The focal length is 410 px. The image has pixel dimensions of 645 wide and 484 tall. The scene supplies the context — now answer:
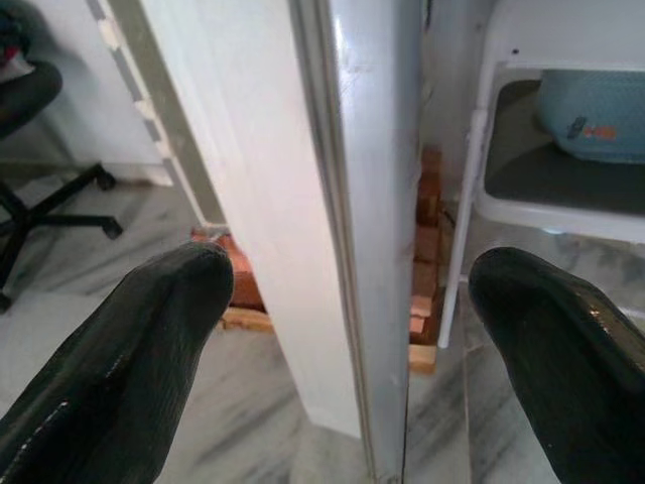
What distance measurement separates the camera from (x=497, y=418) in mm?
780

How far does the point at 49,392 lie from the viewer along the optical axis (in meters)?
0.056

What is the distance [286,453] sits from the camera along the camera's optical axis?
0.791 m

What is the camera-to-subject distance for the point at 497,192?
648mm

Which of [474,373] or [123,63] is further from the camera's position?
[474,373]

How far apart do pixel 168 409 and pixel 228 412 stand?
86.8cm

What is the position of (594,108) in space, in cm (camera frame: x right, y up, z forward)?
(35.6, 17.6, 54.1)

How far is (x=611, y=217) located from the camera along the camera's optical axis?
1.890ft

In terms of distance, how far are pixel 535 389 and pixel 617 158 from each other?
2.210ft

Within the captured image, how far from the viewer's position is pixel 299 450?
2.597ft

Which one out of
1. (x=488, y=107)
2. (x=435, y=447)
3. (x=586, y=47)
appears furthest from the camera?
(x=435, y=447)

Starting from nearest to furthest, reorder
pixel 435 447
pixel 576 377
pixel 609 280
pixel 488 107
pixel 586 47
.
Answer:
1. pixel 576 377
2. pixel 586 47
3. pixel 488 107
4. pixel 435 447
5. pixel 609 280

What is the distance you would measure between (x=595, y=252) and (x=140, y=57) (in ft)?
3.500

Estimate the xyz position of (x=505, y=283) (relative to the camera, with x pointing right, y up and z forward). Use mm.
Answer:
(39, -9, 89)

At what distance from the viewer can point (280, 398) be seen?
85.9 centimetres

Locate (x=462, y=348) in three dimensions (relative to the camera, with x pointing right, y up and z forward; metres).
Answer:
(0.292, -0.230, 0.878)

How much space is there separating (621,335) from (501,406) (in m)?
0.847

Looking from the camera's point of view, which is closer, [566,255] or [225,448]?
[225,448]

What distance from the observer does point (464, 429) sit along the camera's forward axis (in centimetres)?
77.5

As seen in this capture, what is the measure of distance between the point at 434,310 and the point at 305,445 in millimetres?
367

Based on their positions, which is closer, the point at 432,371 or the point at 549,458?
the point at 549,458

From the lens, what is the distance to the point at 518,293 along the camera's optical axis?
0.084 metres

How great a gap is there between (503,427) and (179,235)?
972 mm
